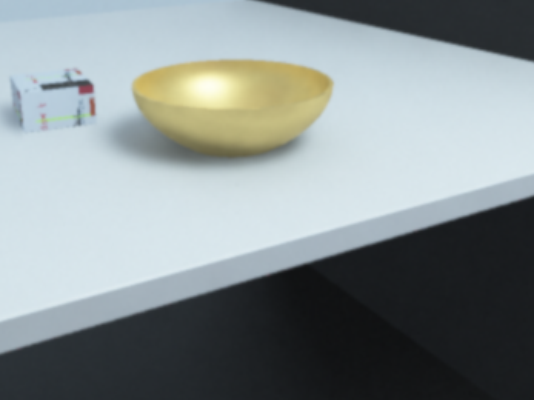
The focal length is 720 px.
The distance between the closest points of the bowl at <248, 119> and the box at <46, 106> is 7.7 cm.
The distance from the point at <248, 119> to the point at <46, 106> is 30.3 cm.
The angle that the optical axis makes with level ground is 24°.
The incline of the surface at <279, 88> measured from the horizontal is 56°.
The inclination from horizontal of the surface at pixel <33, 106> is 90°.
